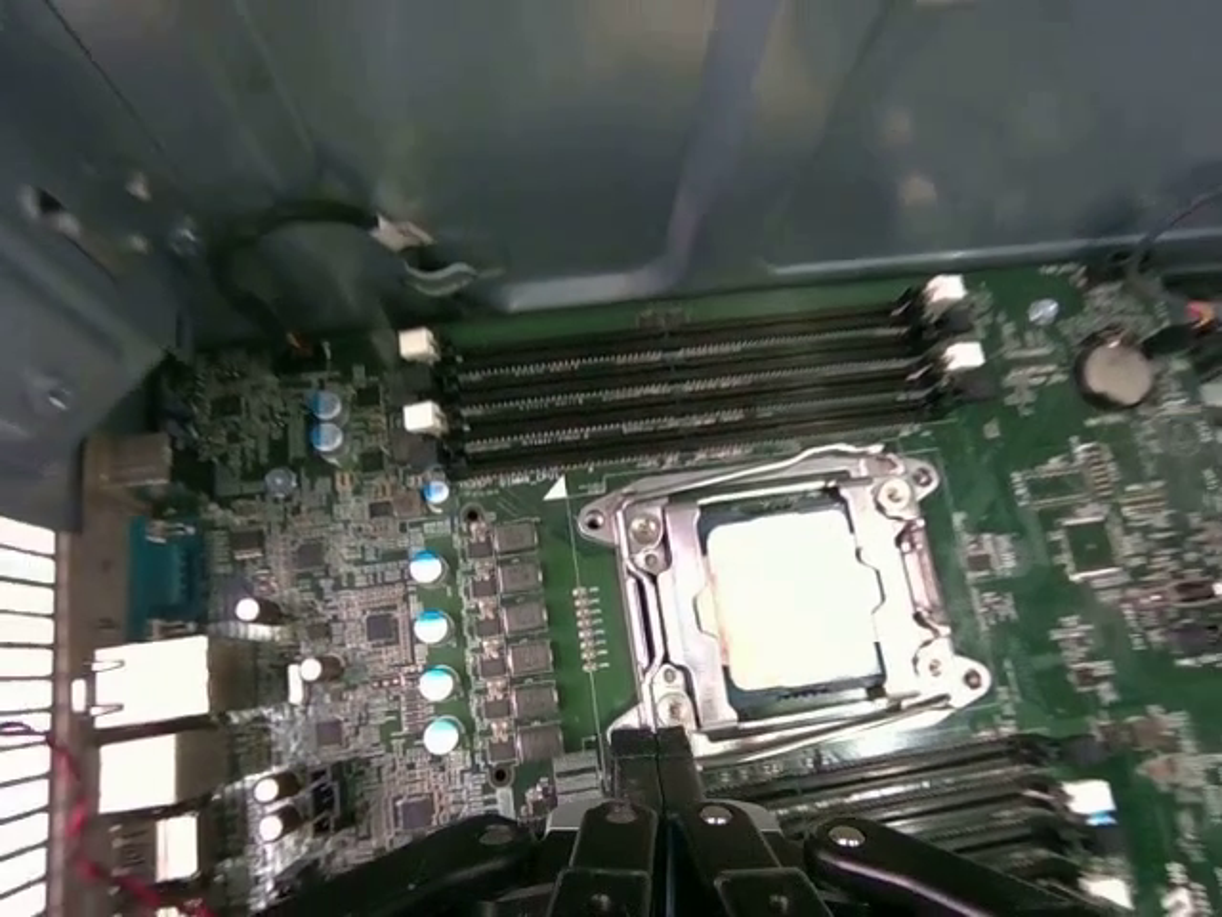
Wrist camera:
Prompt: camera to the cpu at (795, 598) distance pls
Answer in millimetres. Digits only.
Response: 196

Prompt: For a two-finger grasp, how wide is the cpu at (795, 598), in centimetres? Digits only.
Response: 4.5

